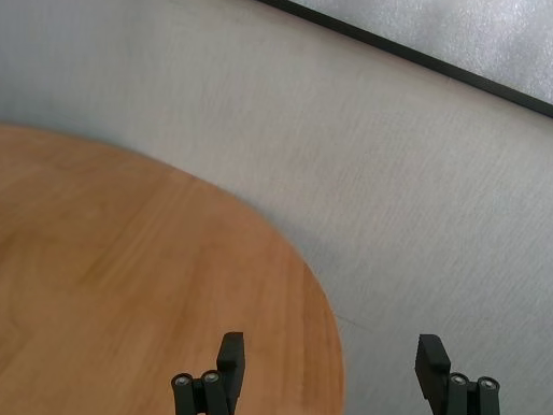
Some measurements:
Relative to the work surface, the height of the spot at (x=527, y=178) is 16.7 centimeters.
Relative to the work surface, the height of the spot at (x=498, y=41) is 28.2 centimeters.
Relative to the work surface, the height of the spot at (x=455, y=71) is 24.3 centimeters.
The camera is 25.1 centimeters above the work surface.
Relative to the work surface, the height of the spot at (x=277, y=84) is 15.8 centimeters.
